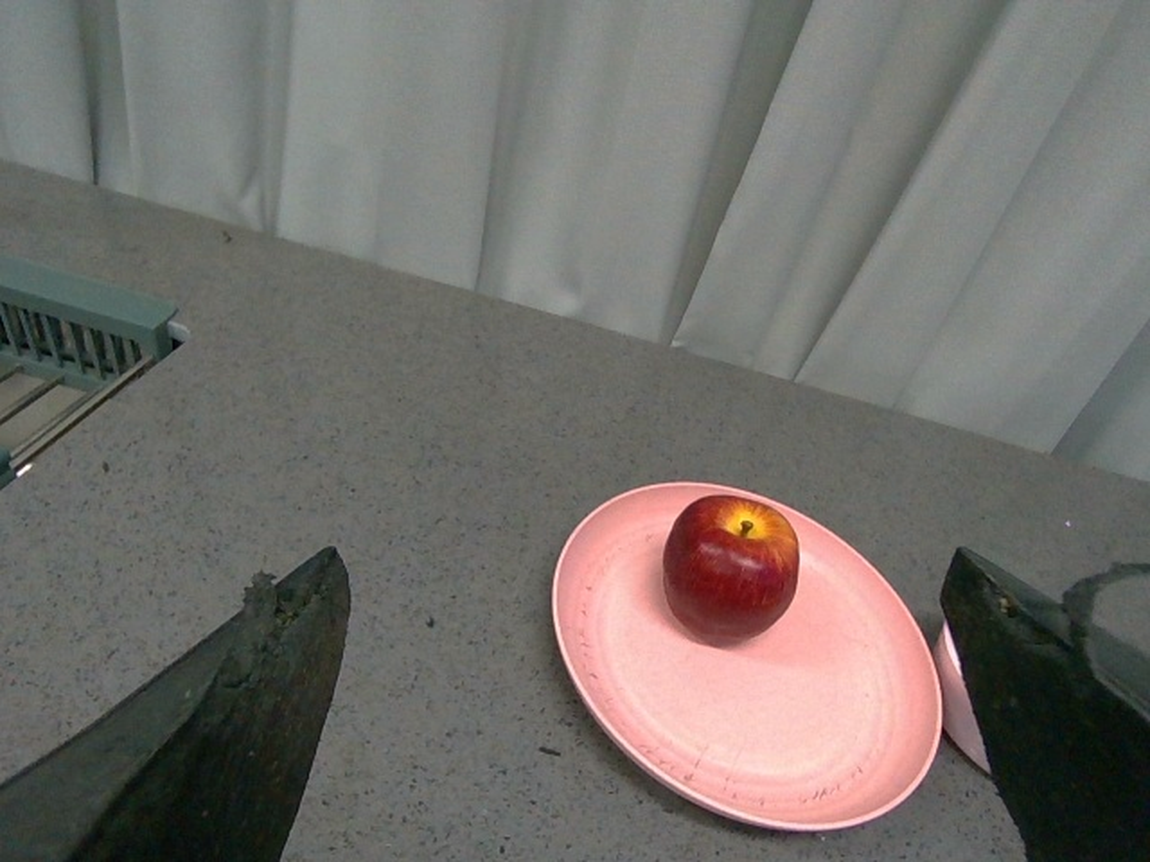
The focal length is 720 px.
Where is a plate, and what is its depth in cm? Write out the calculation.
Position in the image: (791, 721)
Edge pixels: (568, 538), (925, 776)
Apparent size = √((925 − 568)² + (776 − 538)²) = 429 px
Actual size ≈ 22.1 cm
Distance = focal length × actual size ÷ apparent size = 720 × 22.1 ÷ 429 = 37.1 cm
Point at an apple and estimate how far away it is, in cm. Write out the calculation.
Position in the image: (732, 566)
Edge pixels: (663, 569), (798, 569)
Apparent size = 798 − 663 = 135 px
Actual size ≈ 7.2 cm
Distance = focal length × actual size ÷ apparent size = 720 × 7.2 ÷ 135 = 38.4 cm
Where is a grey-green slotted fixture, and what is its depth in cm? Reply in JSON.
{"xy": [72, 351], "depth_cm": 58.5}
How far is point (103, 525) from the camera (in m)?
0.402
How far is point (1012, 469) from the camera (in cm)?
66.4
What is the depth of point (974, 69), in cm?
51.8
